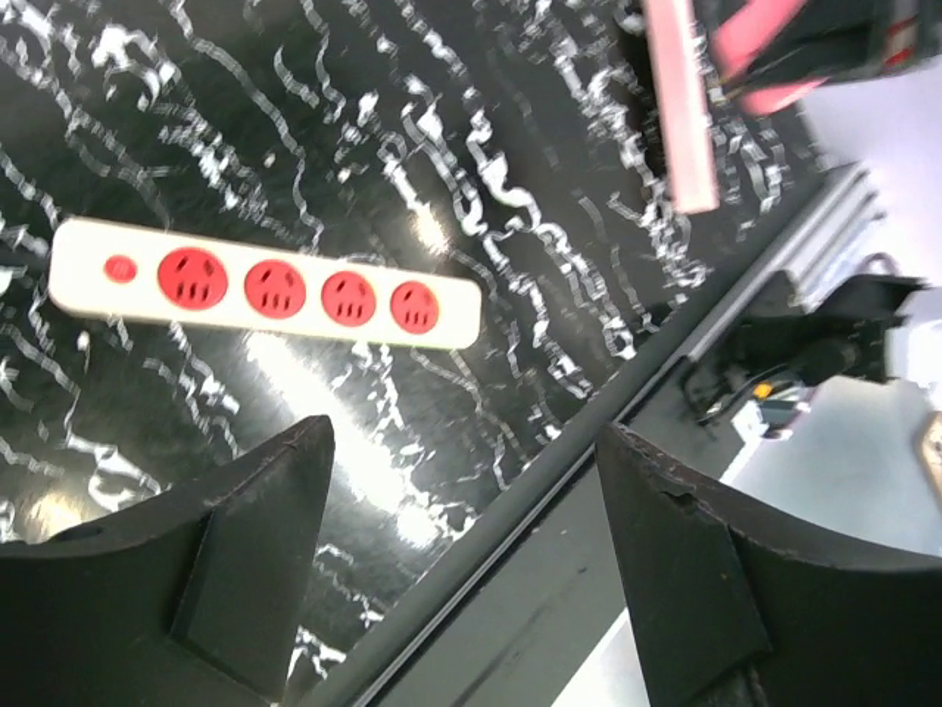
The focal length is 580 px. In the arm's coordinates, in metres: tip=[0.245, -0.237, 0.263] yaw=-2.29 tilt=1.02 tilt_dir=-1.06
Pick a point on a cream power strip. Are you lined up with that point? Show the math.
Cream power strip: at (109, 268)
Where the gripper would land, going straight down: (283, 411)
Gap right in the image ≈ -0.098 m
Gap up in the image ≈ 0.075 m
Image right, in the arm's axes = (cos(yaw), sin(yaw)) = (cos(-2.29), sin(-2.29)) = (-0.659, -0.752)
Image up, in the arm's axes = (-sin(yaw), cos(yaw)) = (0.752, -0.659)
Move = gap right × image right + gap up × image up = -0.098 × (-0.659, -0.752) + 0.075 × (0.752, -0.659) = (0.121, 0.024) m
New position = tip + move = (0.245, -0.237) + (0.121, 0.024) = (0.366, -0.213) m
Length of the move = √(0.121² + 0.024²) = 0.123 m
Lined up (within 0.02 m)? 0.123 ≥ 0.02, so no
